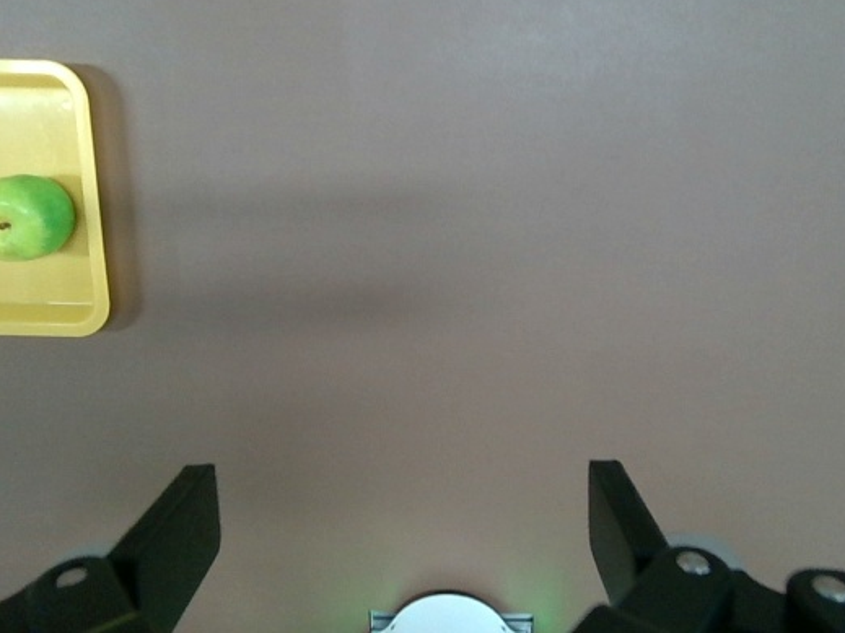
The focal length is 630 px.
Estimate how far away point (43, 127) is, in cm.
59.6
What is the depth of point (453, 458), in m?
0.666
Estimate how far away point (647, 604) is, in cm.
9.3
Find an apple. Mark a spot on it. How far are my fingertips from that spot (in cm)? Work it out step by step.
Where the fingertips would meet: at (403, 474), depth ≈ 16.4 cm
Apple: at (20, 213), depth ≈ 54.2 cm
Ahead = object depth - fingertip depth = 54.2 - 16.4 = 37.8 cm
Right of the fingertips ≈ -35.8 cm
Down from the fingertips ≈ -8.7 cm
Total distance = √(ahead² + right² + down²) = √(37.8² + (-35.8)² + (-8.7)²) = 52.8 cm
